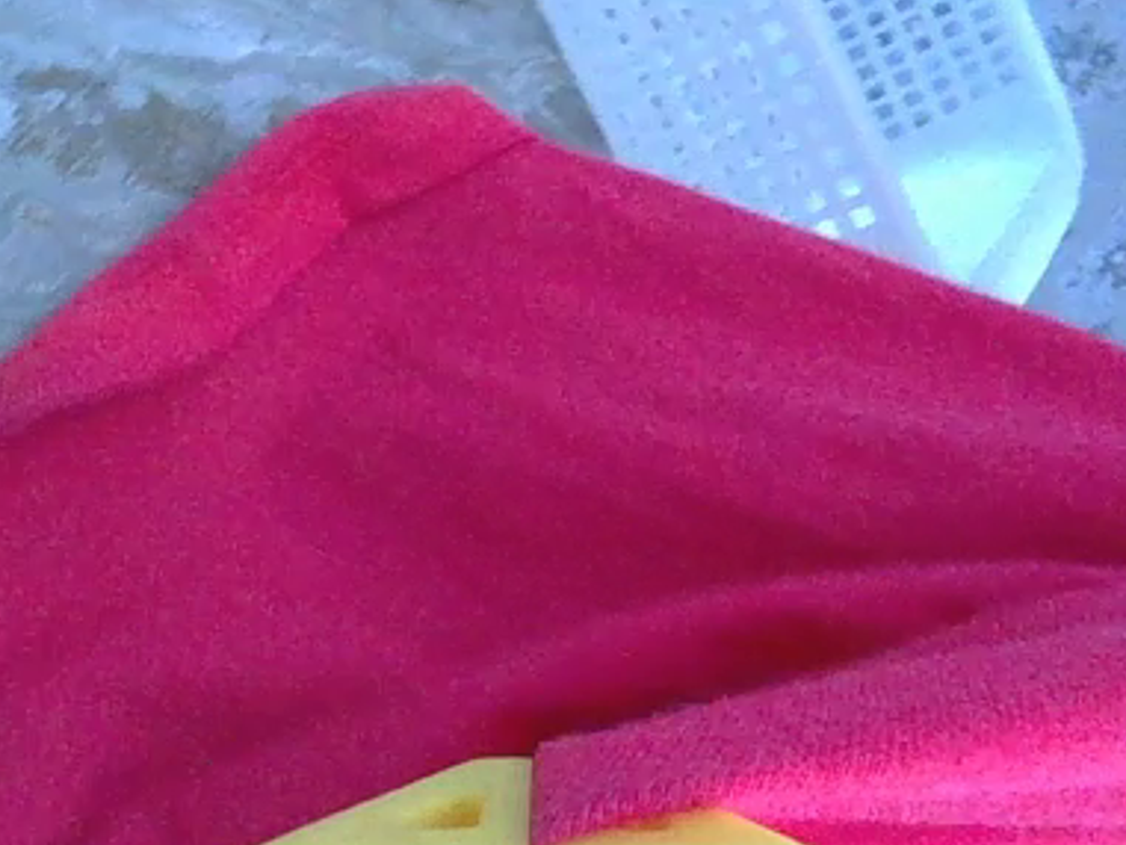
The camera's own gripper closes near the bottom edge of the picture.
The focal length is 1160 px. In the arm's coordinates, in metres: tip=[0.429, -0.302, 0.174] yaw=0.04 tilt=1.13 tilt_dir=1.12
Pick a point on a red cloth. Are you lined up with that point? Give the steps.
Red cloth: at (432, 311)
Going straight down, the gripper lands at: (527, 825)
Offset right in the picture ≈ 0.065 m, after correcting for the viewing angle (in raw pixels, the point is left of the landing spot)
Offset up in the picture ≈ 0.115 m
Picture right, in the arm's axes = (cos(yaw), sin(yaw)) = (cos(0.04), sin(0.04)) = (0.999, 0.040)
Picture up, in the arm's axes = (-sin(yaw), cos(yaw)) = (-0.040, 0.999)
Move = offset right × picture right + offset up × picture up = 0.065 × (0.999, 0.040) + 0.115 × (-0.040, 0.999) = (0.060, 0.117) m
Goal = tip + move = (0.429, -0.302) + (0.060, 0.117) = (0.489, -0.185) m
Distance to move = √(0.060² + 0.117²) = 0.131 m
Lined up (within 0.02 m)? 0.131 ≥ 0.02, so no
